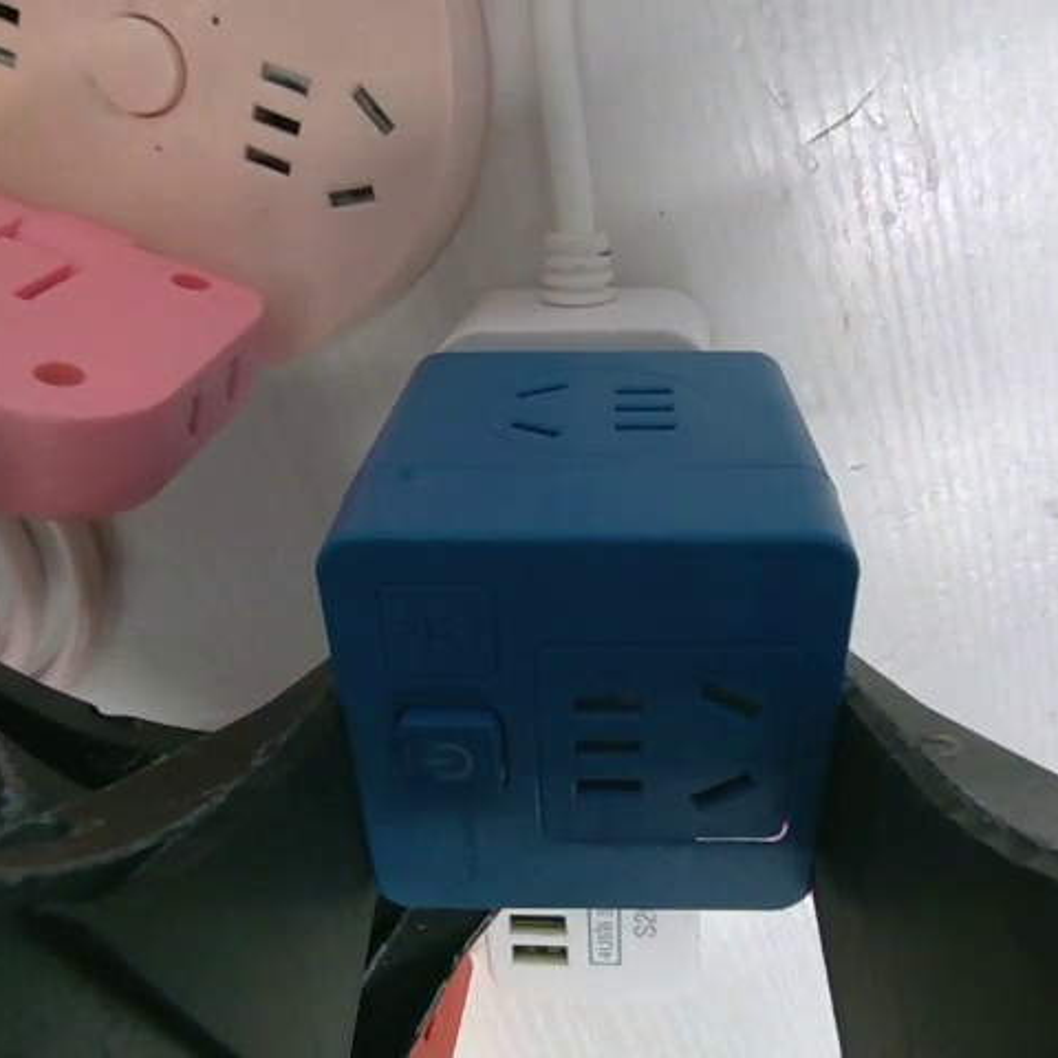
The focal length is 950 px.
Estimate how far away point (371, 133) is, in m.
0.148
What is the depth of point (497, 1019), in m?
0.275
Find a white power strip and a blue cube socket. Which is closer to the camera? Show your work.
White power strip: pixel (587, 953), depth ≈ 21.5 cm
Blue cube socket: pixel (587, 560), depth ≈ 9.8 cm
Comparison: 9.8 < 21.5
Answer: blue cube socket
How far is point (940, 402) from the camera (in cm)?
19.1
